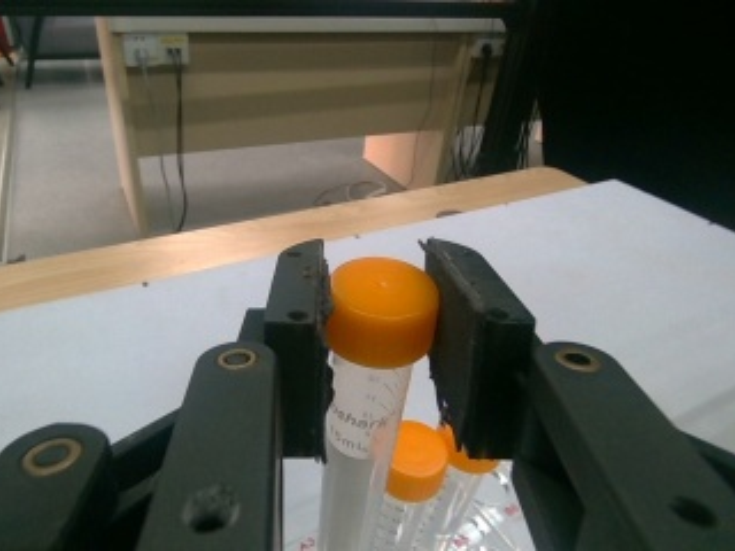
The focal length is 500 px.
From where the picture was taken, the spot at <706, 267> is about 0.51 m away.
Measured from the camera, the desk at <297, 81> is 1.56 m away.
Of the spot at <648, 51> and the spot at <17, 345>, the one with the larger depth is the spot at <648, 51>.
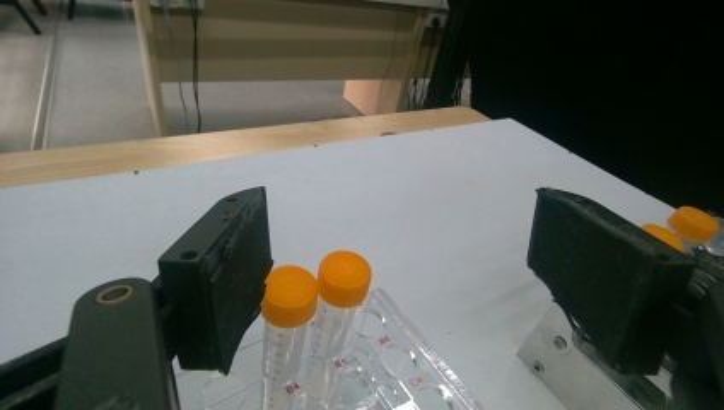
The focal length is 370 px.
From where the picture was taken, the metal rack at <555, 351> is about 0.24 m away.
Measured from the camera, the spot at <535, 354> is 0.25 m away.
Of the spot at <605, 342> and the spot at <574, 388>, the one with the larger depth is the spot at <574, 388>.
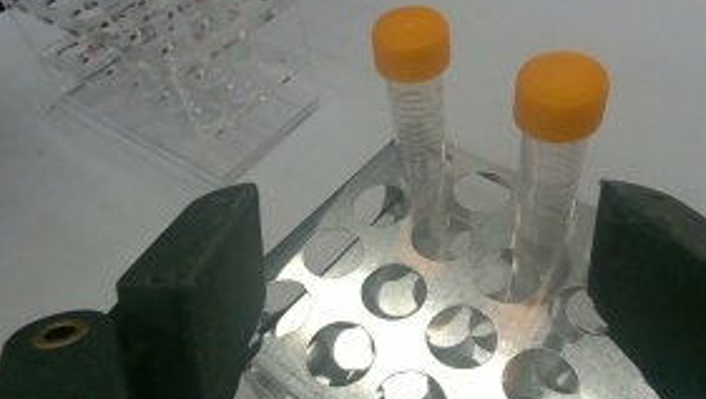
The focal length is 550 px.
From where the picture was taken, the spot at <290, 377> is about 0.14 m away.
Measured from the camera, the spot at <222, 76> is 0.29 m away.
Of the spot at <430, 149> and the spot at <287, 119>, the one with the larger depth is the spot at <287, 119>.
